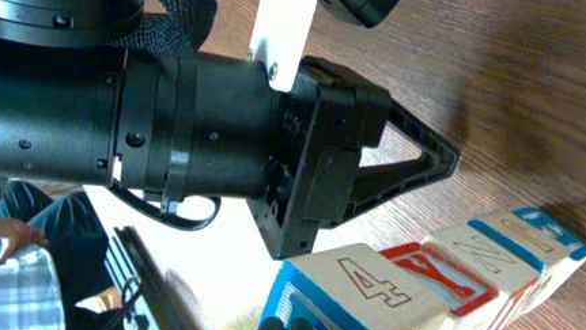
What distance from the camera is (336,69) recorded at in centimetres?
17.2

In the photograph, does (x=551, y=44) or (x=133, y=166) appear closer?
(x=133, y=166)

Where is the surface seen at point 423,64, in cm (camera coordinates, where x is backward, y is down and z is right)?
(-24.4, -5.5, 7.1)

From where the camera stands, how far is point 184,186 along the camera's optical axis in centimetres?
16.2

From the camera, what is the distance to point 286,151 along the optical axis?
0.158m

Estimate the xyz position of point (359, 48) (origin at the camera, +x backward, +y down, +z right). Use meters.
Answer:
(-0.277, -0.073, 0.041)

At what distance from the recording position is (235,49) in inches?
14.78

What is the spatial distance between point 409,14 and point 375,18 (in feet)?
0.332

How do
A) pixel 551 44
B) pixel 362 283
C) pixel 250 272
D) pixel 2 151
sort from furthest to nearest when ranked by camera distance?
pixel 250 272 → pixel 551 44 → pixel 2 151 → pixel 362 283

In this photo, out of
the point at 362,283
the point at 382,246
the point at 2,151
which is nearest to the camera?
the point at 362,283

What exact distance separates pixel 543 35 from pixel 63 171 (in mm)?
206

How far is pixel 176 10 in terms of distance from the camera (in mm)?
130

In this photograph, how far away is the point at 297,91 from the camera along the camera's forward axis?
0.503 ft

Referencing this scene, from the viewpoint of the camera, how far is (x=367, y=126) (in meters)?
0.149

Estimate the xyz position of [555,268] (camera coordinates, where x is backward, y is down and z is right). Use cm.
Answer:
(-16.3, 3.8, 9.7)

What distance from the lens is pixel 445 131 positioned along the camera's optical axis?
0.234 metres

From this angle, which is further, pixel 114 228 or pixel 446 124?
pixel 114 228

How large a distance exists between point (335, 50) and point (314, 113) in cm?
16.5

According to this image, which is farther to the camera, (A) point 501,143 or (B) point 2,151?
(A) point 501,143

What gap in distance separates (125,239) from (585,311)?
18.57 inches

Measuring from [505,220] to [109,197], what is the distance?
20.99 inches

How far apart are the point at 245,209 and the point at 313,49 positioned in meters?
0.142

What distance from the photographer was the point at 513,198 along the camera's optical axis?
0.685 feet
